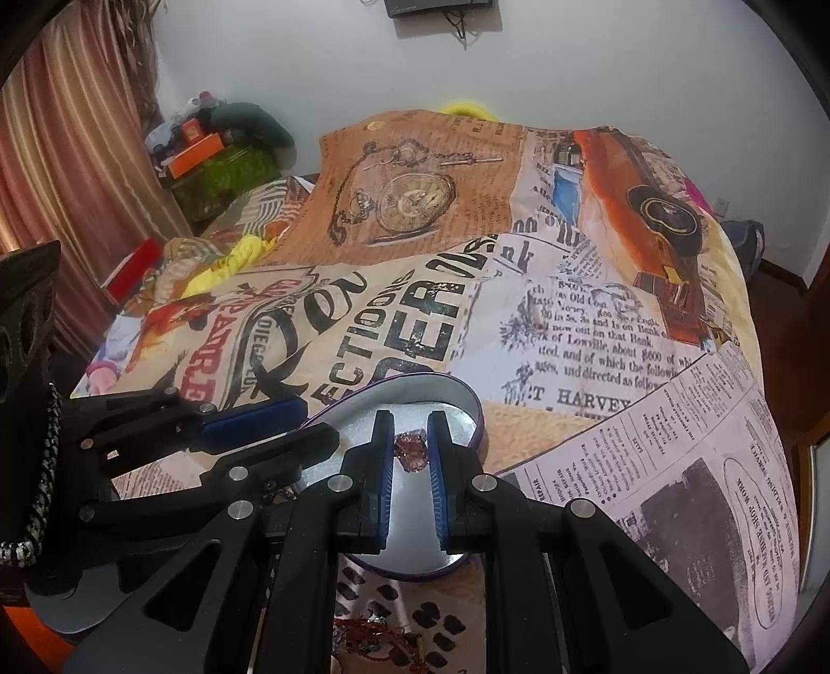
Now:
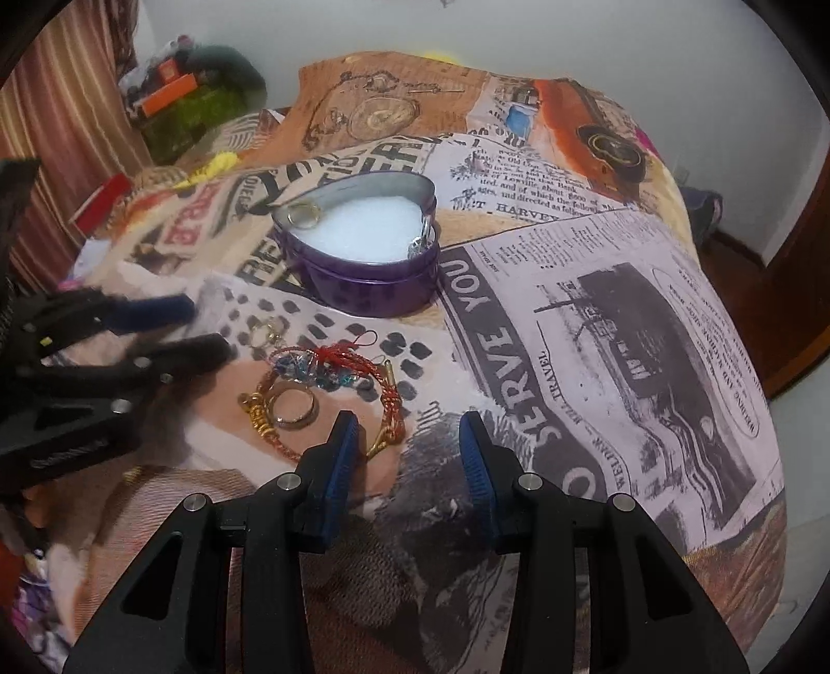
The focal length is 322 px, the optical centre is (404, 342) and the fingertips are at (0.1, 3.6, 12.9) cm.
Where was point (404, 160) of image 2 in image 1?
[443, 315]
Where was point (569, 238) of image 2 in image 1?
[639, 435]
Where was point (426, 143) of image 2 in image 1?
[468, 278]
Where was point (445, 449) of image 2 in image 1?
out of view
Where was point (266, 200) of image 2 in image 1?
[284, 362]
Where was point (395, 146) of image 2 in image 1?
[430, 289]
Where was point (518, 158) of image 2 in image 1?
[582, 293]
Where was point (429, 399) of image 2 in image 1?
[458, 667]
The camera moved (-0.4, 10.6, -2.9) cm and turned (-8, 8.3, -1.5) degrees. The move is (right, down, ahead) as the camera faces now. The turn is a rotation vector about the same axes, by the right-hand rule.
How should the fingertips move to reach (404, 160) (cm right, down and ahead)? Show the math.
Same point in image 1: (443, 315)
Lens distortion: too large to triangulate
Estimated depth ≈ 24.2 cm
Right of the camera ≈ 0.0 cm
Down from the camera ≈ -15.5 cm
From the fingertips = (right, down, depth) - fingertips = (0.0, -15.5, 24.2) - (0.1, 3.6, 12.9) = (-0.1, -19.1, 11.3) cm
If I closed now, would that point be between the fingertips? no
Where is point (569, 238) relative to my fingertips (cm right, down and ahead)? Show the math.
Same point in image 1: (639, 435)
Lens distortion: too large to triangulate
Estimated depth ≈ 19.0 cm
Right of the camera ≈ 11.2 cm
Down from the camera ≈ -7.1 cm
From the fingertips = (right, down, depth) - fingertips = (11.2, -7.1, 19.0) - (0.1, 3.6, 12.9) = (11.1, -10.7, 6.1) cm
If I closed now, would that point be between the fingertips? no
